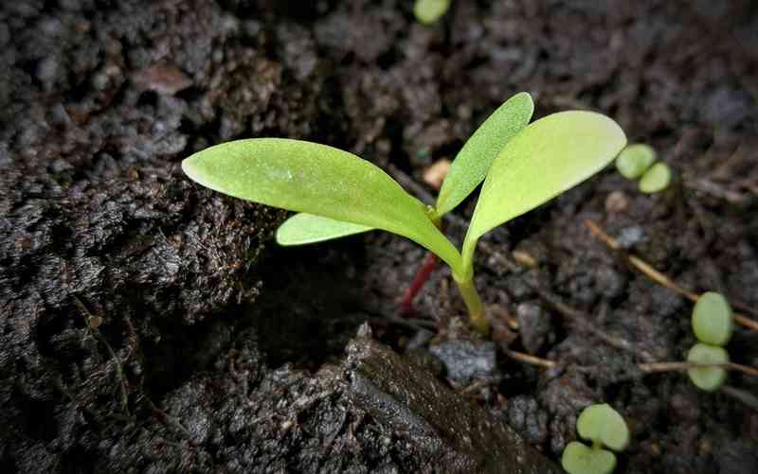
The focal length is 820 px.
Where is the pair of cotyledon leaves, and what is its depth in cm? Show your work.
Pixel: (387, 202)
Edge pixels: (189, 176), (625, 142)
Size in pixels = sqrt((625 - 189)^2 + (176 - 142)^2) = 437 px
Real size: about 3.2 cm
Distance = focal length * real size / size in pixels = 820 * 3.2 / 437 = 6.0 cm
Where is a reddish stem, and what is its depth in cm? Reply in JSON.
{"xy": [418, 283], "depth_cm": 7.4}
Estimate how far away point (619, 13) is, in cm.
9.8
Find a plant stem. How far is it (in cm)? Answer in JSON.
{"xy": [473, 305], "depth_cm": 7.0}
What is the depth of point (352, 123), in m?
0.085
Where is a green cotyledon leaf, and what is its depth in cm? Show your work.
Pixel: (316, 185)
Edge pixels: (195, 153), (455, 248)
Size in pixels = sqrt((455 - 195)^2 + (248 - 153)^2) = 277 px
Real size: about 2.0 cm
Distance = focal length * real size / size in pixels = 820 * 2.0 / 277 = 5.9 cm
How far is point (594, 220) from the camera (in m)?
0.085
